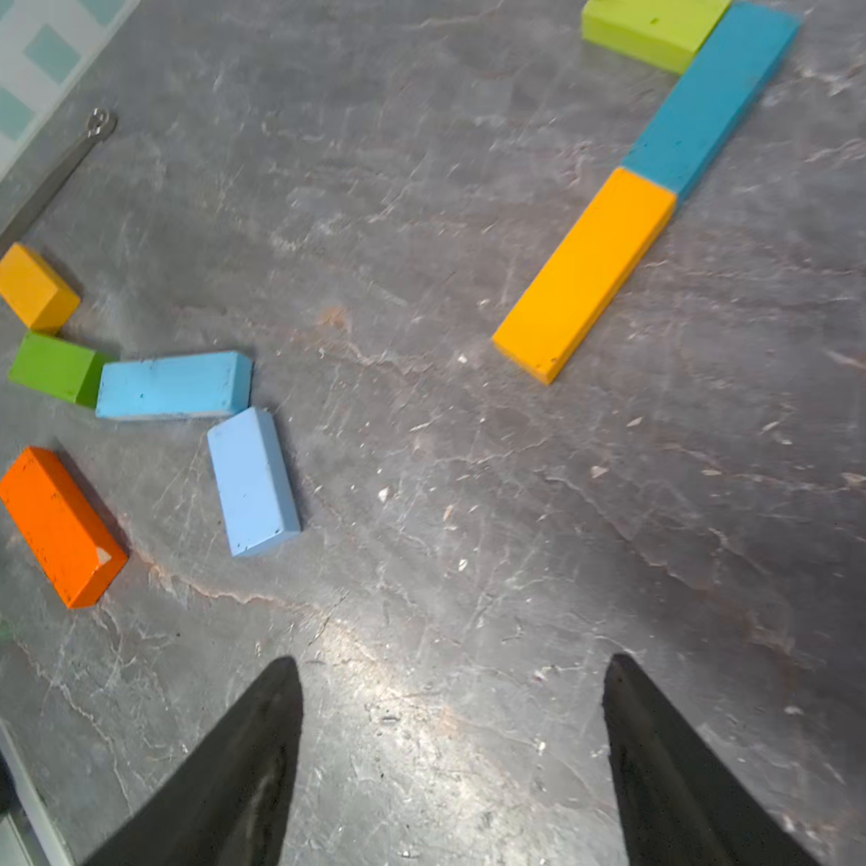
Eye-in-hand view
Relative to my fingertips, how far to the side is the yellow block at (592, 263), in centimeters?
About 5.7 cm right.
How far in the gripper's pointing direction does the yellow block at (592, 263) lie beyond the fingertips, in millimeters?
148 mm.
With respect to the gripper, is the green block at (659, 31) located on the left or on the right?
Hmm, right.
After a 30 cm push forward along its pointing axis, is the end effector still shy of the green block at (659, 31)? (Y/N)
N.
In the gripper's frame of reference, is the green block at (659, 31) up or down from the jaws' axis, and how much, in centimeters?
The gripper should go 13.8 cm up.
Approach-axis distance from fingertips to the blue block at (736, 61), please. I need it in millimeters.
Something like 188 mm.
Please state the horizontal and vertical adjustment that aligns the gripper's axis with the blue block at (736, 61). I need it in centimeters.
Shift 12.0 cm right and 12.4 cm up.
